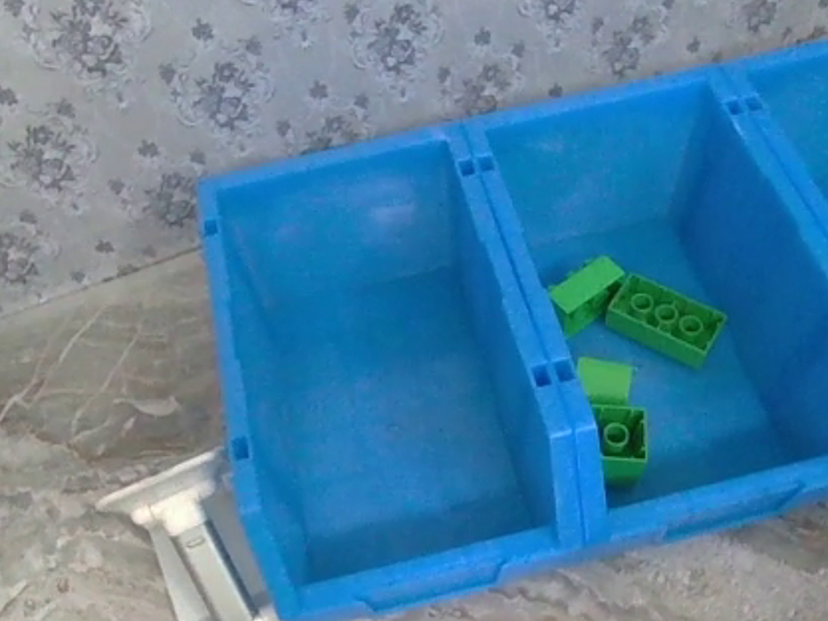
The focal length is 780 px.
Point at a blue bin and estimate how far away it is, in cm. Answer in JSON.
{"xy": [425, 576], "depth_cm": 37.9}
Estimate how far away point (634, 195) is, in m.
0.502
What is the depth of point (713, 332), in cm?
46.8
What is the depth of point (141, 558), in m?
0.453
